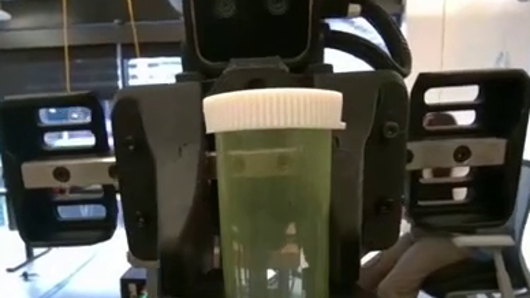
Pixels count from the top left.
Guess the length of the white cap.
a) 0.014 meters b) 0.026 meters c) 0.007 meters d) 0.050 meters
b) 0.026 meters
